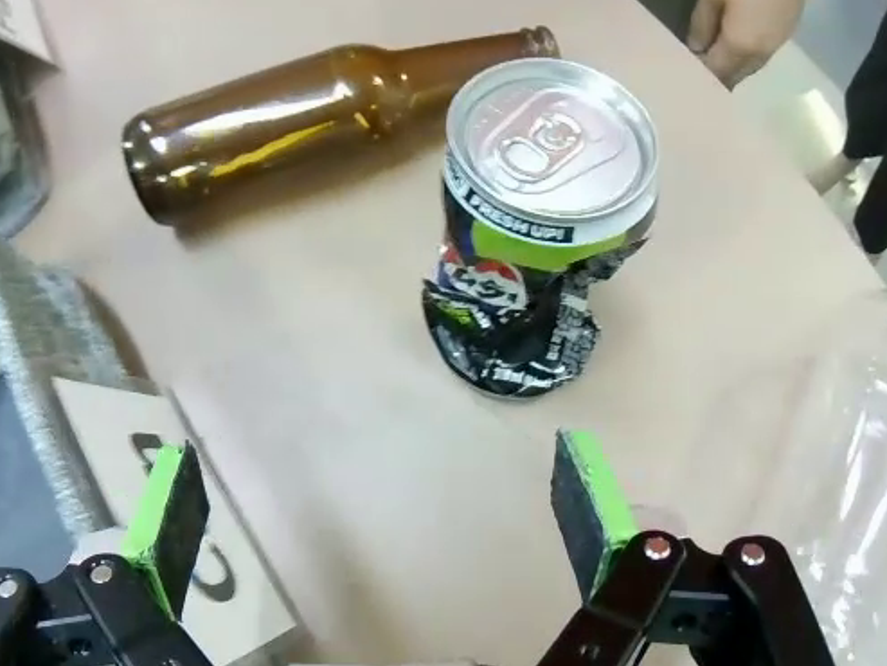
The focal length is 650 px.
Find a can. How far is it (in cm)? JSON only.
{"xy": [551, 144], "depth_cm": 15.3}
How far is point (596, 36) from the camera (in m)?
0.310
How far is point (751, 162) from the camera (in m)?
0.274
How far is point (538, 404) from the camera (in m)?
0.251
